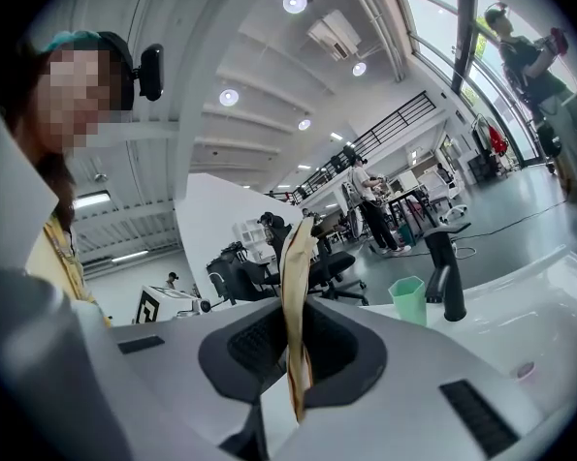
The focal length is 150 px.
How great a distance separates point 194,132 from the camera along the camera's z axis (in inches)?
52.83

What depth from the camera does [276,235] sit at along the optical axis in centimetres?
134.0

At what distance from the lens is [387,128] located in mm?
4008

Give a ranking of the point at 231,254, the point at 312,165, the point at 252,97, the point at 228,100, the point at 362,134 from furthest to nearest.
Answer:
the point at 312,165
the point at 362,134
the point at 252,97
the point at 228,100
the point at 231,254

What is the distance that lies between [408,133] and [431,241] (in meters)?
6.138

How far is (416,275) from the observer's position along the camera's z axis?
1.070 m

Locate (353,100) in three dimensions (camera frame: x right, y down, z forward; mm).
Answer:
(2633, -5442, 4487)

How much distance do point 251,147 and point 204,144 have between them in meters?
2.103

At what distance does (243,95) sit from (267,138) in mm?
2479

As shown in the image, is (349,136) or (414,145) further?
(349,136)

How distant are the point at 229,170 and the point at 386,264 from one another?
741.4 centimetres

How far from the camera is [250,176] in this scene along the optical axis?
26.070ft

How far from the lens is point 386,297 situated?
3.490 feet

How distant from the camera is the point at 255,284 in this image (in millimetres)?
2291

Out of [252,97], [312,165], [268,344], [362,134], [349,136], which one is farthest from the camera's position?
[312,165]

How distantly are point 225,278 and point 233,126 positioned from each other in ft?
18.929

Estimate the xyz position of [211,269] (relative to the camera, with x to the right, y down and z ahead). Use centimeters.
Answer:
(-125.6, 64.6, 224.5)

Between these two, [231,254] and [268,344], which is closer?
[268,344]

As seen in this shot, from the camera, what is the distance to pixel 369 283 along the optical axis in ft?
4.870

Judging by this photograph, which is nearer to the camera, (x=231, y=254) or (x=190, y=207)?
(x=231, y=254)

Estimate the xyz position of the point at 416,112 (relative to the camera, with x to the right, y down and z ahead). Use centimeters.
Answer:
(440.0, -409.8, 312.2)

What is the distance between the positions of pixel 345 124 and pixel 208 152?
20.023 feet

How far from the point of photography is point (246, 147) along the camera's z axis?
19.585 ft
